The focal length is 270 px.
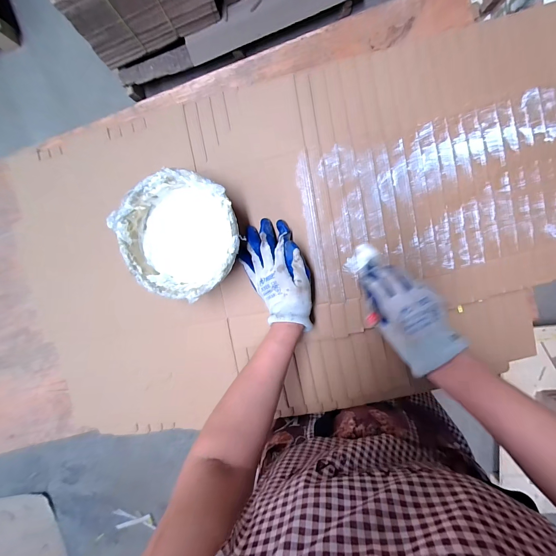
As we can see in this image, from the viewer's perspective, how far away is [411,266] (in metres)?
0.456

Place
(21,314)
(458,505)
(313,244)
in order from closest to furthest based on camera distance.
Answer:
1. (458,505)
2. (313,244)
3. (21,314)

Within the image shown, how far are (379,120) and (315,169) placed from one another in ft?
0.409

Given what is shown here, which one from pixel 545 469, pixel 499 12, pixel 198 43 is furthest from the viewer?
pixel 198 43

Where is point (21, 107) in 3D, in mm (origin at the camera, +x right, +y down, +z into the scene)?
(-1124, -748, 1206)

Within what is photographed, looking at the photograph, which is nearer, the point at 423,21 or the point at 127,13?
the point at 423,21

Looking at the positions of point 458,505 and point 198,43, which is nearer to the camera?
point 458,505

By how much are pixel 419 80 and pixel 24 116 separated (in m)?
1.559

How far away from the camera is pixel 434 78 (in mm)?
429

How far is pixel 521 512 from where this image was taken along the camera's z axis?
0.634 ft

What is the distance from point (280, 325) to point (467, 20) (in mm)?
567

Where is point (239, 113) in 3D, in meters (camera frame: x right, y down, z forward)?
(-0.064, -0.276, 0.459)

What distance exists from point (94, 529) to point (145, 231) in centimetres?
183.0

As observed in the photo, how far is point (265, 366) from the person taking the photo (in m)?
0.379

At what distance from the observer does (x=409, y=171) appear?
0.442 m

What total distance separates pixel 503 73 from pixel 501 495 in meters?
0.573

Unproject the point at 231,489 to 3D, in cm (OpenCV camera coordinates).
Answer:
(-4.9, 22.0, 28.6)

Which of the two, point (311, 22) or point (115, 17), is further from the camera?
point (311, 22)

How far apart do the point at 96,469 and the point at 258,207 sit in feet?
5.575

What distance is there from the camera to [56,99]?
1.257m

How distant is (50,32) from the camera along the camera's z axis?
4.557ft

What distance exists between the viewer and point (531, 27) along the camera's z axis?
43.9cm

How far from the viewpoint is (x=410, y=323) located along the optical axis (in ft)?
1.065
